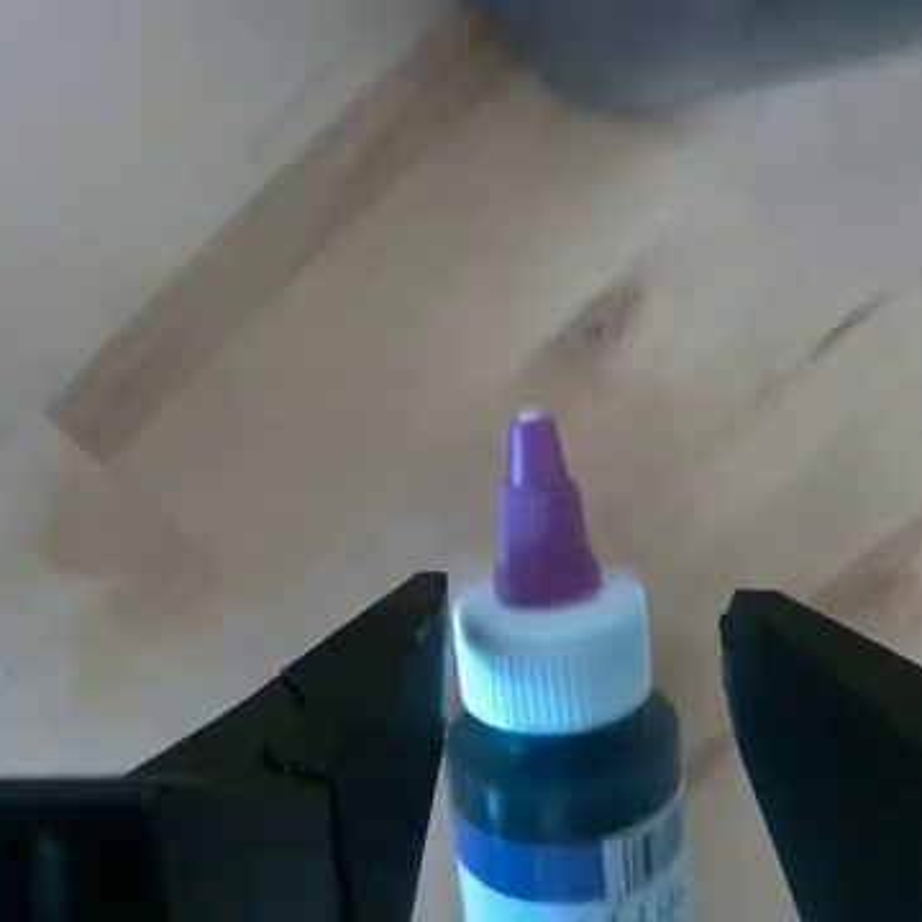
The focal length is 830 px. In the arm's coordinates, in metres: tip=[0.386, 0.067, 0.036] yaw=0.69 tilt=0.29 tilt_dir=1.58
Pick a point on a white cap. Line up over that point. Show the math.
White cap: at (551, 662)
Spot straight below the gripper: (593, 614)
Gap right in the image ~ -0.008 m
Gap up in the image ~ -0.003 m
Image right, in the arm's axes = (cos(yaw), sin(yaw)) = (cos(0.69), sin(0.69)) = (0.771, 0.637)
Image up, in the arm's axes = (-sin(yaw), cos(yaw)) = (-0.637, 0.771)
Move = gap right * image right + gap up * image up = -0.008 * (0.771, 0.637) + (-0.003) * (-0.637, 0.771) = (-0.004, -0.007) m
Goal = tip + move = (0.386, 0.067) + (-0.004, -0.007) = (0.382, 0.060) m
Length of the move = sqrt((-0.004)**2 + (-0.007)**2) = 0.008 m
Lined up before moving (within 0.02 m)? 0.008 < 0.02, so yes
